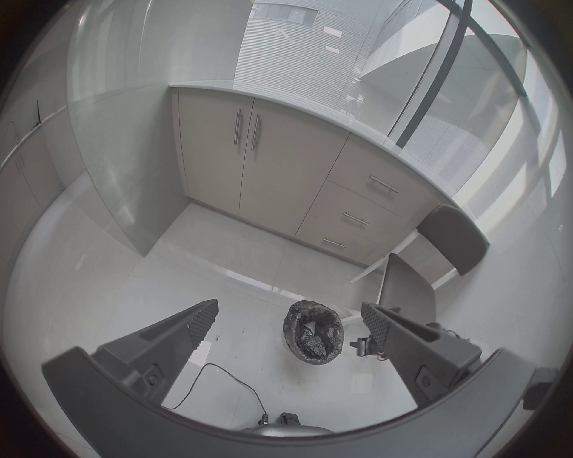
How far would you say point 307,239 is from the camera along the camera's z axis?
964mm

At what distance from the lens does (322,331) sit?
23.94 inches

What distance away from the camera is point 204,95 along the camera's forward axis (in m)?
0.459

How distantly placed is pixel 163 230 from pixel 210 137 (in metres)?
0.652

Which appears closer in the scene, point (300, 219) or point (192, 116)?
point (192, 116)

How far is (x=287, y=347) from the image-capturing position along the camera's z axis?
66.8 cm

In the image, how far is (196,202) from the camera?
3.457ft

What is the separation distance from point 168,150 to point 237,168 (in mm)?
394

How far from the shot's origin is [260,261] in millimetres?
940

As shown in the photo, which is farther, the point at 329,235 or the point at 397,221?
the point at 329,235

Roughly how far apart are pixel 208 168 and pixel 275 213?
445 millimetres

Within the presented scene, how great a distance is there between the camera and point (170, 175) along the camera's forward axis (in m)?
0.722

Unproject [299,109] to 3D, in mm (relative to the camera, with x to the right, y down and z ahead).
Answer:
(48, -419, 458)

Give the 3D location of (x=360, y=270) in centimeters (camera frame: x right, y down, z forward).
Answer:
(57.7, 32.3, 111.0)

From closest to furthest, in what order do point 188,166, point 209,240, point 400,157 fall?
point 400,157 < point 188,166 < point 209,240

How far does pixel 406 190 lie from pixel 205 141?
0.947m

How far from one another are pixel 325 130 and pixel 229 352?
1.033 meters

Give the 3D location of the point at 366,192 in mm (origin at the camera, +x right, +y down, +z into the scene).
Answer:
(359, -164, 630)

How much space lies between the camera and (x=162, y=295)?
630 mm

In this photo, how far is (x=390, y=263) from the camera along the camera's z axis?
63.5 cm

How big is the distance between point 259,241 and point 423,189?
3.169ft

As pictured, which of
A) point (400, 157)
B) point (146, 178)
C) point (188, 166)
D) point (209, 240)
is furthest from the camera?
point (209, 240)

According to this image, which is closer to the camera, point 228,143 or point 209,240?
point 228,143
